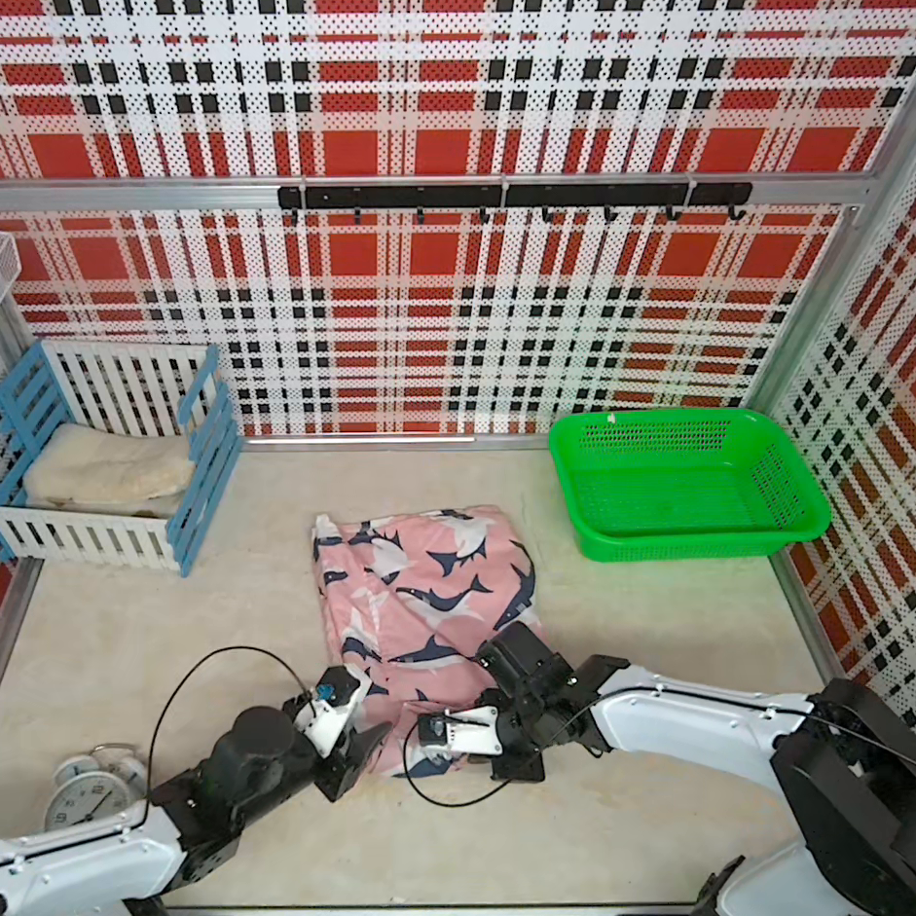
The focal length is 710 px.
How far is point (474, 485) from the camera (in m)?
1.20
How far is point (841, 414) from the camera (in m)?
1.02
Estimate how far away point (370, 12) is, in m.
0.77
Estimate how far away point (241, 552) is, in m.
1.10
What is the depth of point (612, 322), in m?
1.12
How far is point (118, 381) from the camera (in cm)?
114.4
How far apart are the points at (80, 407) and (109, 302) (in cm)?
20.9
